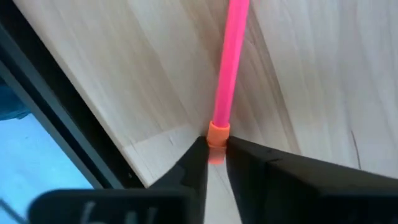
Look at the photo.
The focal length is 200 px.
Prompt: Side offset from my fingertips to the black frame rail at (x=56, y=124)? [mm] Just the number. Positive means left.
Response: +82

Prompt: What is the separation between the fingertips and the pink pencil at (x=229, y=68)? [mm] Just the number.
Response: 47

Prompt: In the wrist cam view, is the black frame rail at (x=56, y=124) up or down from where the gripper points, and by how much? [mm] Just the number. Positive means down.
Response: -14

